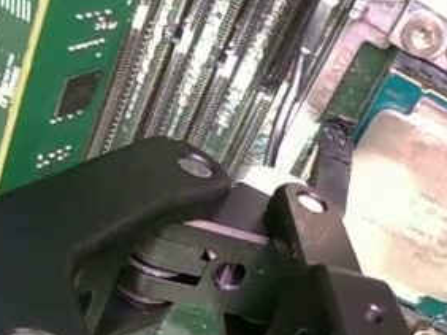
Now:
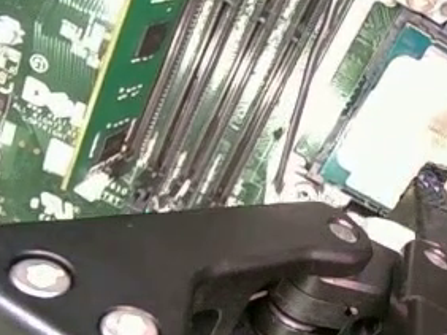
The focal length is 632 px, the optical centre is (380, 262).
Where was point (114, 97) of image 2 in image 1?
[32, 162]
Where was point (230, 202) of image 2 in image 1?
hidden
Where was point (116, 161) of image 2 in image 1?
hidden
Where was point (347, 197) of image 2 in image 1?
hidden
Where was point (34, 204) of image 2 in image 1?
out of view
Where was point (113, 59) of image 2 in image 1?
[20, 123]
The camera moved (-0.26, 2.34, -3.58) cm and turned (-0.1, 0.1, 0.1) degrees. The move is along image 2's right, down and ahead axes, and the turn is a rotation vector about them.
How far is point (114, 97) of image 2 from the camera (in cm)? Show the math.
In image 1: (32, 162)
Lens distortion: too large to triangulate
Depth by eye ≈ 16.5 cm
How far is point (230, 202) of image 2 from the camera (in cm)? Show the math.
In image 1: hidden, so can't triangulate
Depth by eye ≈ 20.7 cm
